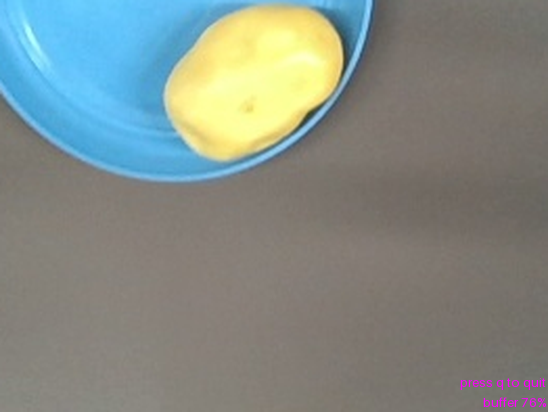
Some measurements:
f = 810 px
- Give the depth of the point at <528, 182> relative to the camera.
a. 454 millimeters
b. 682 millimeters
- a
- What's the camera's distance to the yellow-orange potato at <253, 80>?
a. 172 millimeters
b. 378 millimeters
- b
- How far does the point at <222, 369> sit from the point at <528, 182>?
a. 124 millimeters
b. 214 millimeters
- b
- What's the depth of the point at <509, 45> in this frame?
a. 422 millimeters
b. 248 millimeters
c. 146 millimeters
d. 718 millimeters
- a
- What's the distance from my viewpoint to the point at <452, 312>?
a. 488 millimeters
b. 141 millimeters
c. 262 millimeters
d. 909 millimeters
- a
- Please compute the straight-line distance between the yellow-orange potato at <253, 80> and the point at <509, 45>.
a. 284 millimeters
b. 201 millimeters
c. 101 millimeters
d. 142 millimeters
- d
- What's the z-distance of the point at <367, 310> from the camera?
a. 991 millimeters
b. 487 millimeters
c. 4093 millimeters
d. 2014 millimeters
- b
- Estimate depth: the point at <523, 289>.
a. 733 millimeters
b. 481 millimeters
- b
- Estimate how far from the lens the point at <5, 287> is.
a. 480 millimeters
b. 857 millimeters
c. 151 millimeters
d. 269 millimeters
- a
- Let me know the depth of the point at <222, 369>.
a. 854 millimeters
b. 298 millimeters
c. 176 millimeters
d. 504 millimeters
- d
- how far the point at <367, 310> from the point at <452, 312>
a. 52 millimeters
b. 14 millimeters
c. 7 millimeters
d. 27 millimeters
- a
